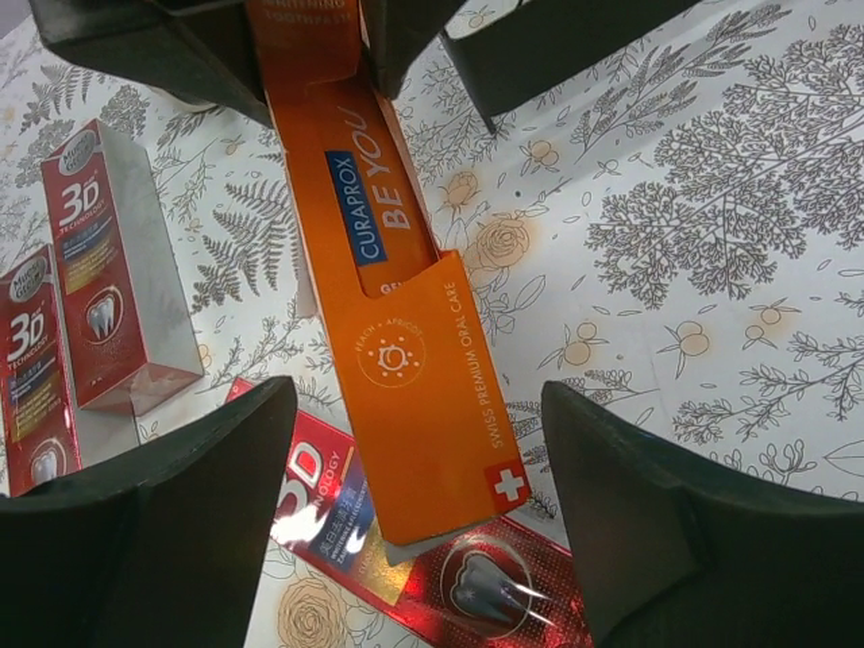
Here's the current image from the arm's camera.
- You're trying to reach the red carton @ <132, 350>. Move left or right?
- Left, that's it.
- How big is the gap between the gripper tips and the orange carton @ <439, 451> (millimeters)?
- Estimated at 31 mm.
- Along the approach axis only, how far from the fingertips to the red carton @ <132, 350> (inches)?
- Around 3.6 in to go.
